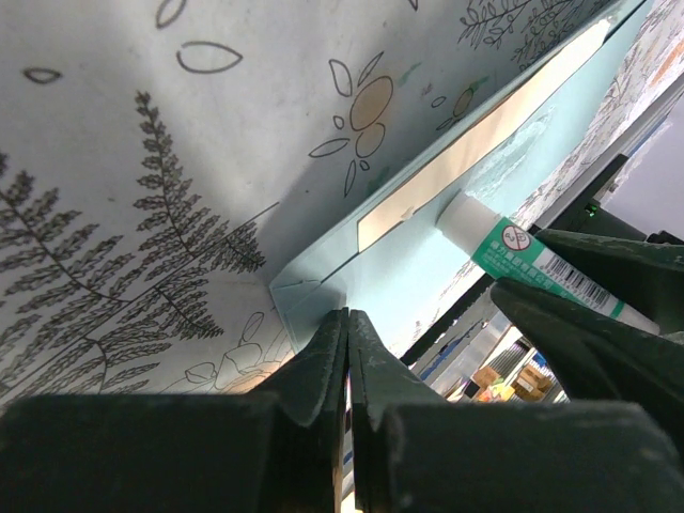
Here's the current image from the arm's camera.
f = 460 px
**I'd like the distance from the camera to the spot at (x=394, y=296). Reply in plain English.**
Around 18.5 cm.

**camera to the spot at (x=404, y=257) distance pls
Reply in plain English.**
The depth is 16.4 cm.

**Depth to the spot at (x=257, y=381), please. Reply in plain English.**
The spot at (x=257, y=381) sits about 13.7 cm away.

**The spot at (x=333, y=329) is how far from the camera? Reply in plain English.**
The spot at (x=333, y=329) sits about 12.0 cm away.

**Give me the range from the camera to the spot at (x=483, y=192). Reply in plain English.**
18.7 cm from the camera.

**Distance of the spot at (x=431, y=236) relative to the spot at (x=394, y=296)? Reply in plain English.**
Best guess: 2.9 cm.

**Which of the spot at (x=431, y=236) or the spot at (x=636, y=371) is the shorter distance from the camera? Reply in plain English.**
That's the spot at (x=636, y=371).

**I'd like to know the distance between the spot at (x=404, y=257) and the spot at (x=483, y=192). Reply in plain English.**
Roughly 5.0 cm in a straight line.

